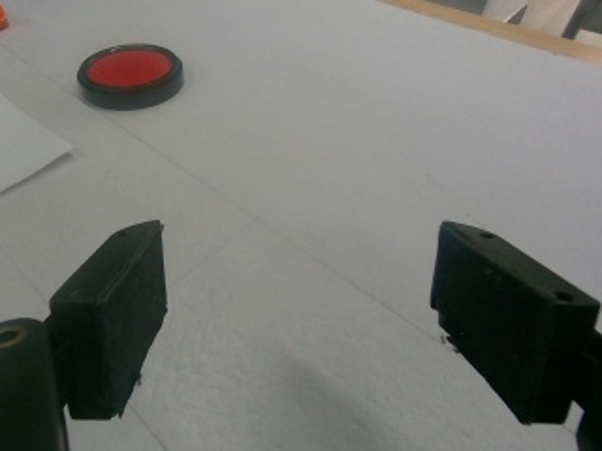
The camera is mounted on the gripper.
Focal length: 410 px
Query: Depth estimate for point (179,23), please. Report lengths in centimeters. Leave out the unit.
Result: 34.5
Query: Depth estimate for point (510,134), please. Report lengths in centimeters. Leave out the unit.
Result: 25.8
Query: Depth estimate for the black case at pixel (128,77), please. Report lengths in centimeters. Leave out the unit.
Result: 25.4
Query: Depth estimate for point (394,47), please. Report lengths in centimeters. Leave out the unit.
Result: 33.3
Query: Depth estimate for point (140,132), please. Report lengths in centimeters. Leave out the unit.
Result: 23.4
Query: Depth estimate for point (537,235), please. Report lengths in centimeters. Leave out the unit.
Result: 20.1
